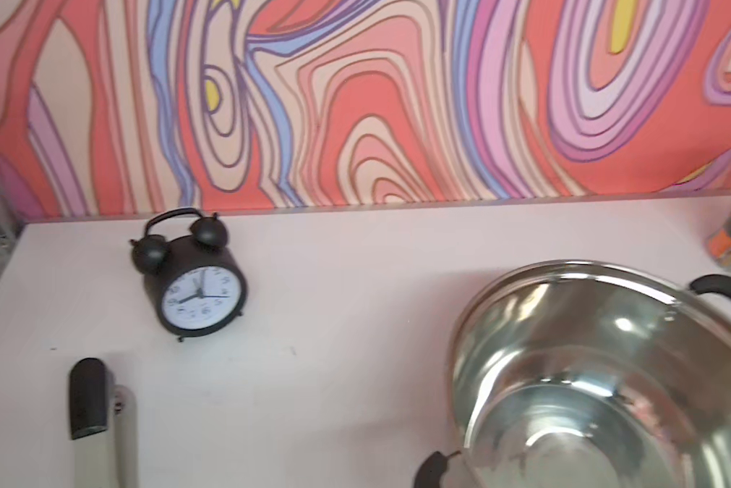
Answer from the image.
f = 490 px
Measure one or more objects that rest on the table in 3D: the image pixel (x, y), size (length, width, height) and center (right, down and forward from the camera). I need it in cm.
1. black alarm clock: [194, 286], [8.2, 6.0, 9.5], [-16.4, 4.2, 47.3] cm

